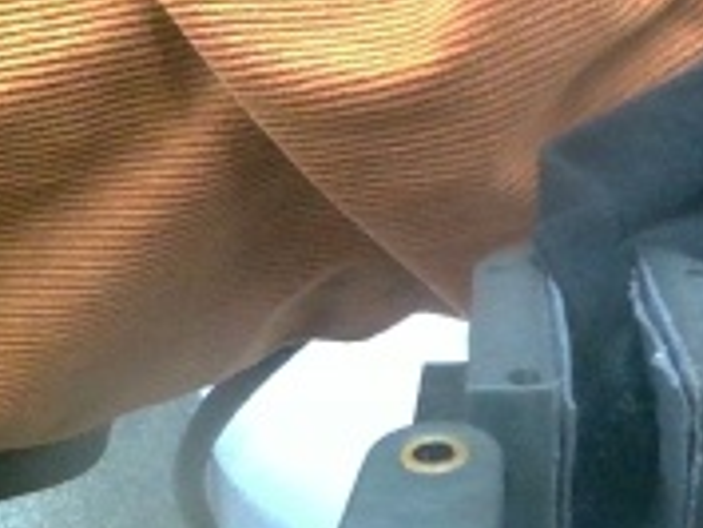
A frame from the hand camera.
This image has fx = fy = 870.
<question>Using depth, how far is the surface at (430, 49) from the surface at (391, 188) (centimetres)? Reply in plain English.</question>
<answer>Taking depth into account, the surface at (430, 49) and the surface at (391, 188) are 2.6 cm apart.</answer>
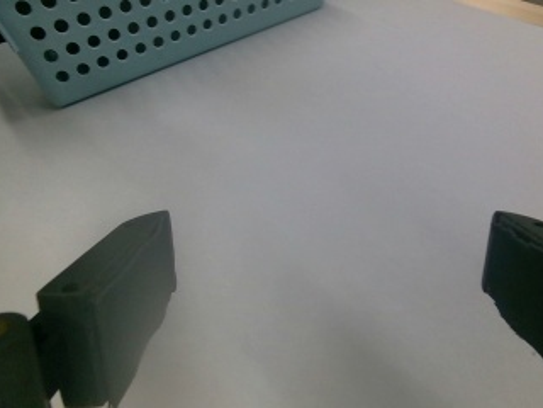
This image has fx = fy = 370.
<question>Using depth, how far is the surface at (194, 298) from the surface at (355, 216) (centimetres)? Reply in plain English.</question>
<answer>Taking depth into account, the surface at (194, 298) and the surface at (355, 216) are 9.1 cm apart.</answer>
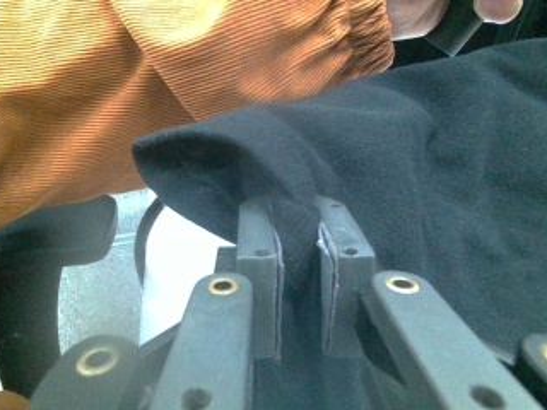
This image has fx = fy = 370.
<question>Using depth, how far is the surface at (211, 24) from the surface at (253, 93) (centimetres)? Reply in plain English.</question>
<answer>Taking depth into account, the surface at (211, 24) and the surface at (253, 93) are 3.9 cm apart.</answer>
